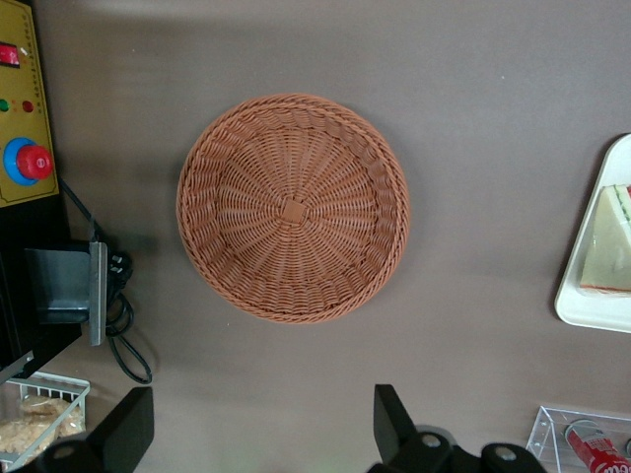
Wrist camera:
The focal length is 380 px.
Question: Work out how far the surface at column 13, row 179 is from the camera's viewpoint.
Answer: 44.7 centimeters

Question: how much further back is the surface at column 547, row 405 compared to the surface at column 425, row 111
Answer: 11.2 centimeters

Question: Which of these is closer to the viewer: the surface at column 161, row 248 or the surface at column 388, row 204?
Answer: The surface at column 388, row 204

Question: Depth of the surface at column 512, row 26 from the viewer?
Answer: 44.5 centimeters

Question: Tell me the distance between the camera and the surface at column 356, row 15.
Answer: 45.4 centimeters

Question: How far from the surface at column 161, row 248 is the surface at column 13, row 179?
Answer: 19.1 centimeters

